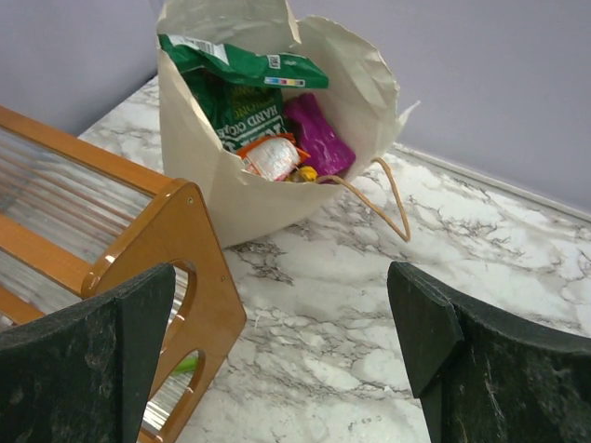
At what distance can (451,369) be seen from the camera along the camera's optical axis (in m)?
0.09

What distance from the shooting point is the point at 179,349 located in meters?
0.35

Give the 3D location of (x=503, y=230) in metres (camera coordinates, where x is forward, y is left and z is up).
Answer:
(0.593, -0.340, -0.015)

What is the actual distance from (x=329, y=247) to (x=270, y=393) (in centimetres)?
23.1

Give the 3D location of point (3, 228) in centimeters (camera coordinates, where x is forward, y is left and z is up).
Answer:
(25.5, 20.5, -0.5)

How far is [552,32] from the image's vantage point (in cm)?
46.6

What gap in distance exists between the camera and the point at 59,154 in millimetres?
301

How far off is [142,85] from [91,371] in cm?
92.0

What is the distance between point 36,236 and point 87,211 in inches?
1.39

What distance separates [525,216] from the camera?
608mm

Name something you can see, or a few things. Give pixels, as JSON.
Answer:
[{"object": "paper bag", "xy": [231, 194]}]

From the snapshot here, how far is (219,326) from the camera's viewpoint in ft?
1.36

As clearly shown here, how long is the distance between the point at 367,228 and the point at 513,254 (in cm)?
23.0

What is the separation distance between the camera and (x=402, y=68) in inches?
23.91

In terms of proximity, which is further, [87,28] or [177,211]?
[87,28]

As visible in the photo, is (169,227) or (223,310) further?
(223,310)

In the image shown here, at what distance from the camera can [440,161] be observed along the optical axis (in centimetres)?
68.2

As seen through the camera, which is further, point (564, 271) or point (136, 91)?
point (136, 91)
